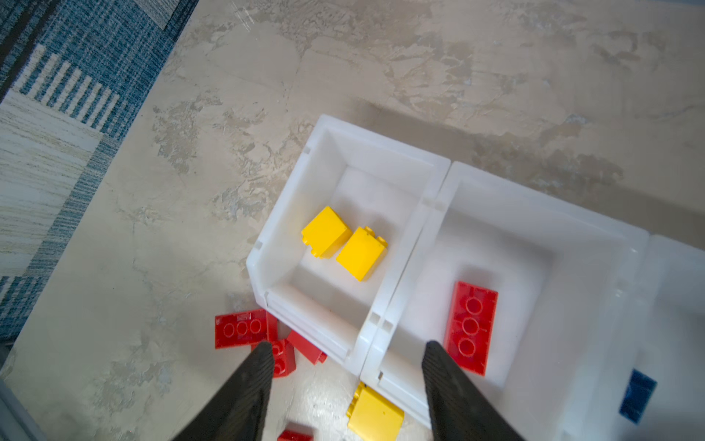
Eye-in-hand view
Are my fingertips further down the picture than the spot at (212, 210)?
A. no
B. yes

B

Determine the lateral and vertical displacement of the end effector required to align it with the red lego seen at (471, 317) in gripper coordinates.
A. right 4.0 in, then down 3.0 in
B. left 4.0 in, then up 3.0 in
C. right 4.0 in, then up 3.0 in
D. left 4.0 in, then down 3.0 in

A

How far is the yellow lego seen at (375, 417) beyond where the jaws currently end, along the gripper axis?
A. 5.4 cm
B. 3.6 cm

A

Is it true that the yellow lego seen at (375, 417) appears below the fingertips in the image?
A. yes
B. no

A

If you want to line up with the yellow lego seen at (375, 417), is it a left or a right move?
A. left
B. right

B

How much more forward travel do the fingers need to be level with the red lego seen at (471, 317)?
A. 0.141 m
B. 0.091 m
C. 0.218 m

B

